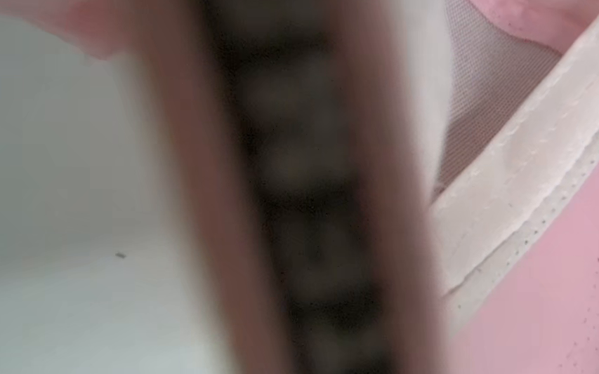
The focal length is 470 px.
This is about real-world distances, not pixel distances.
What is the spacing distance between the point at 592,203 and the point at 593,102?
26mm

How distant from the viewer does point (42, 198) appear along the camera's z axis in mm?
233

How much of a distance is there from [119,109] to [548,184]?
19.5 cm

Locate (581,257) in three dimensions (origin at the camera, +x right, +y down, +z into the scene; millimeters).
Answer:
(78, 19, 117)

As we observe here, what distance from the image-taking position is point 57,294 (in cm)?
22.7

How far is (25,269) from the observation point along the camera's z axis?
8.96 inches

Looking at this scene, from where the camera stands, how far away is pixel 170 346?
22.7cm

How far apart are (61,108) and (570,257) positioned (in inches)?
8.60

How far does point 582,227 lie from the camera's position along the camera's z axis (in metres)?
0.116

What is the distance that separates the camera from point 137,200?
23.6cm

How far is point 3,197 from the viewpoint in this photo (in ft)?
0.762

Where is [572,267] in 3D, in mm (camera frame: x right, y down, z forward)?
(75, 21, 117)

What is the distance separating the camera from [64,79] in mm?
243

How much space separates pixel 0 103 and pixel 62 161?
33mm

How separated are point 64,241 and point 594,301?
21.1 centimetres

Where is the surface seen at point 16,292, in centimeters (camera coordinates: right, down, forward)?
(-10.9, 4.1, 22.6)

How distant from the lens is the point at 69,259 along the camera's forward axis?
0.230 metres
